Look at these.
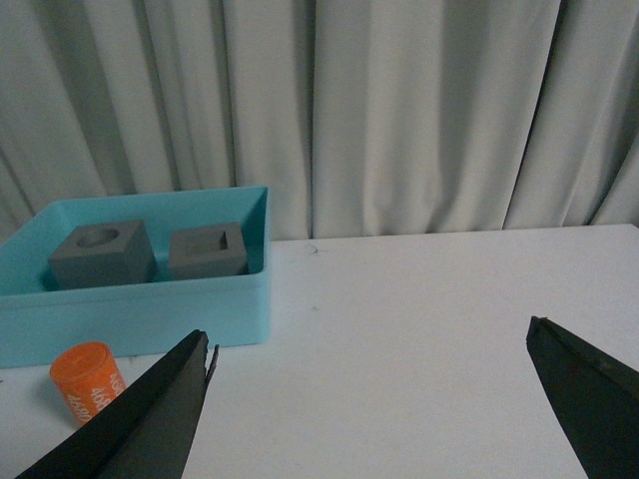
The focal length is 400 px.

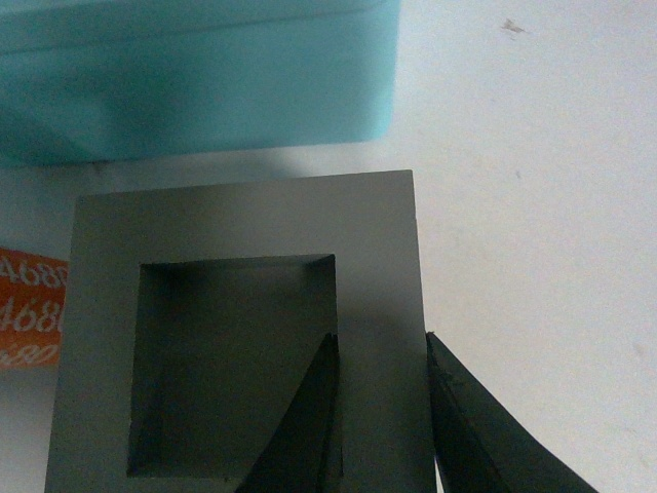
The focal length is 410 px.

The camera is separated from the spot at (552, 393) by 16.1 centimeters.
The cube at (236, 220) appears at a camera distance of 10.2 centimeters.
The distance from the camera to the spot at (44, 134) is 18.2 centimeters.
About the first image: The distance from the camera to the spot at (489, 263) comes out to 57.8 centimeters.
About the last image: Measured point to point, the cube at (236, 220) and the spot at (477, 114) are 13.9 centimeters apart.
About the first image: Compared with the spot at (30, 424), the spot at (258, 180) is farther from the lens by 21.5 centimeters.
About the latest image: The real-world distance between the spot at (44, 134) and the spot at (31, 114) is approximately 1.9 centimeters.
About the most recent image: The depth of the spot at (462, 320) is 17.3 centimeters.
